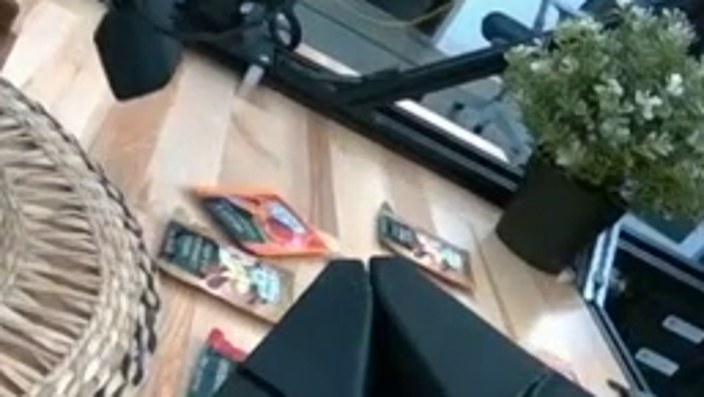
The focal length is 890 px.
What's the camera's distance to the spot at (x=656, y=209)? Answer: 71.1 cm
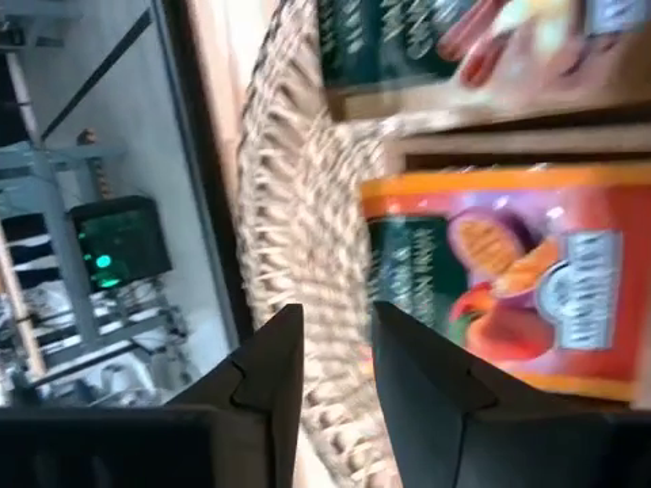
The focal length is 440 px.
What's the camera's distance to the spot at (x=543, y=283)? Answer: 11.5 cm
